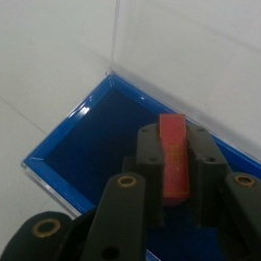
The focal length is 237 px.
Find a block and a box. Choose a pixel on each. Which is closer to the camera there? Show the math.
Block: at (175, 156), depth ≈ 9.3 cm
Box: at (84, 158), depth ≈ 14.3 cm
Depths: 9.3 < 14.3
Closer: block
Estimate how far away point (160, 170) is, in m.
0.077
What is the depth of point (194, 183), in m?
0.082
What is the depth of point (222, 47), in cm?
19.7
